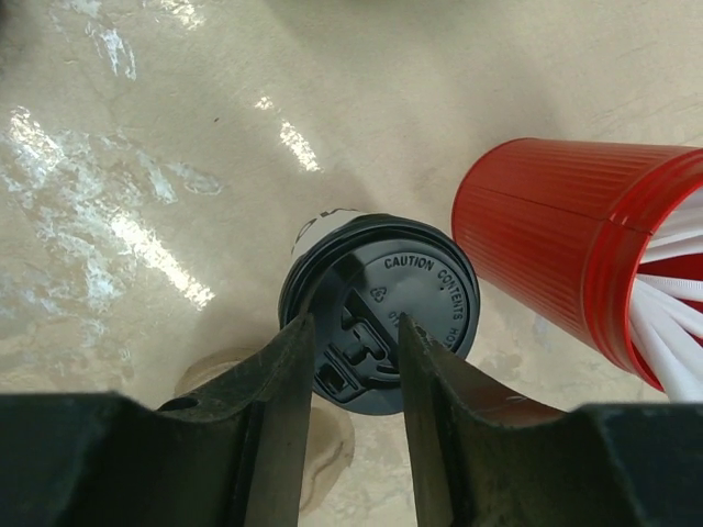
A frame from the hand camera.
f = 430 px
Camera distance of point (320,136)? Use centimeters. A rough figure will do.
Estimated at 26 centimeters.
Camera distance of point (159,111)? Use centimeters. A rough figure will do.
Estimated at 24 centimeters.
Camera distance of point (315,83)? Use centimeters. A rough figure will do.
Estimated at 25 centimeters.
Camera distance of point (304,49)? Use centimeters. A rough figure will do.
Estimated at 25 centimeters.
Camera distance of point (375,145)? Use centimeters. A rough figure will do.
Estimated at 27 centimeters.
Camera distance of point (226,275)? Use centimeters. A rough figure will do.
Estimated at 28 centimeters.
